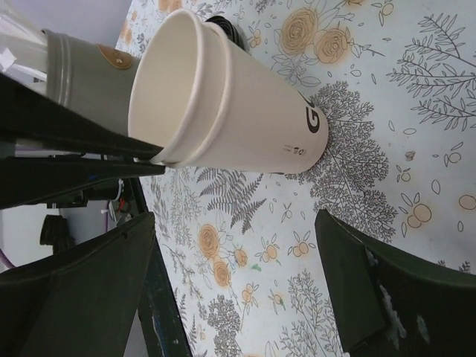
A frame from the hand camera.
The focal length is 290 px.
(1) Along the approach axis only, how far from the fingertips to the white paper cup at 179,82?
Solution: About 0.104 meters
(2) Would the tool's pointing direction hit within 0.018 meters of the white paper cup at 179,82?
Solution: No
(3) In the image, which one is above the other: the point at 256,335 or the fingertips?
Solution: The fingertips
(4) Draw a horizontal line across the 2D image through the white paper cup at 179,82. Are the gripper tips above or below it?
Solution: Below
